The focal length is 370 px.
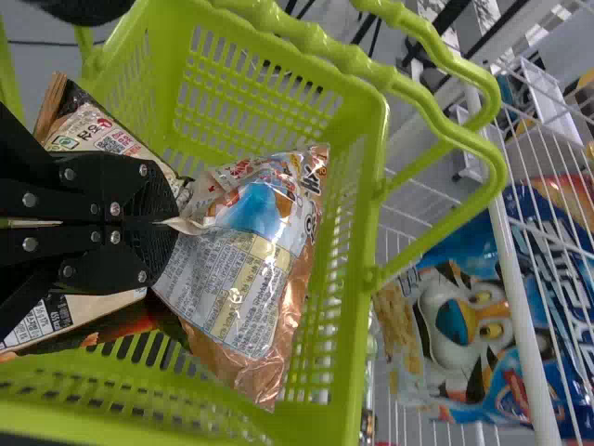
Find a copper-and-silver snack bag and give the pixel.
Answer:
(233, 268)

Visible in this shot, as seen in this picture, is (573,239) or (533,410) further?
(573,239)

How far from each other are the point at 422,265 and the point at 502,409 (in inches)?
7.44

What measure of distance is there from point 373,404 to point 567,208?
1.709ft

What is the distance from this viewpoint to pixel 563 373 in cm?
34.0

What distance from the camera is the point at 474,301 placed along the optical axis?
419 mm

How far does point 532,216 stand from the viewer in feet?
1.326

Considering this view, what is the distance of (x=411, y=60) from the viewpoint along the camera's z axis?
247.0 centimetres

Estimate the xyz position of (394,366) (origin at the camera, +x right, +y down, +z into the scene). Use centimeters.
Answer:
(12.4, 19.3, 48.1)

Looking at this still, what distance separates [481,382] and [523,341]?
0.193 meters

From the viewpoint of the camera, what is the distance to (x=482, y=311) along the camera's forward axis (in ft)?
1.343

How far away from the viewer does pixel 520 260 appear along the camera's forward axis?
0.399 metres

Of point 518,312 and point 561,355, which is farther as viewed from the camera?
point 561,355

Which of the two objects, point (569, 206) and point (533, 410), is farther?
point (569, 206)

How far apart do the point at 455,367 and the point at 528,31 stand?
0.354m

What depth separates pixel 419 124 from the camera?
1.491 feet

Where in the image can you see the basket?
(371, 186)

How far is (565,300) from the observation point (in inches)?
14.32

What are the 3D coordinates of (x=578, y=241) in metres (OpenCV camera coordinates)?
(0.293, 0.021, 0.382)
